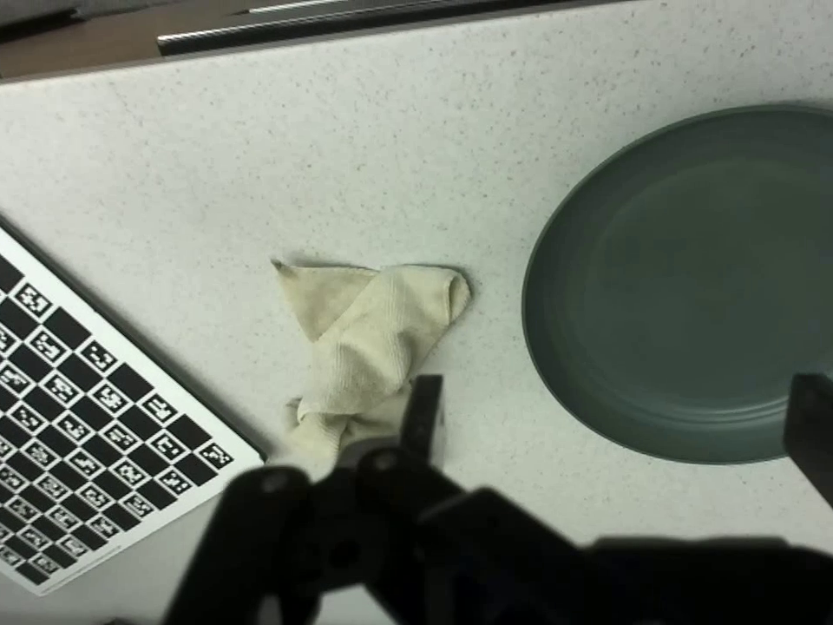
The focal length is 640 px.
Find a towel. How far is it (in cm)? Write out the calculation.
Location: (369, 348)
Edges: (366, 437), (372, 268)
Apparent size = sqrt((372 - 366)^2 + (437 - 268)^2) = 169 px
Actual size: about 11.8 cm
Depth = focal length * actual size / apparent size = 640 * 11.8 / 169 = 44.7 cm
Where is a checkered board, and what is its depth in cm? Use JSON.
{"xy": [62, 391], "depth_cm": 52.4}
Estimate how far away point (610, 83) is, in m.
0.351
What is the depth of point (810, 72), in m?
0.335
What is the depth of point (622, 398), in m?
0.451
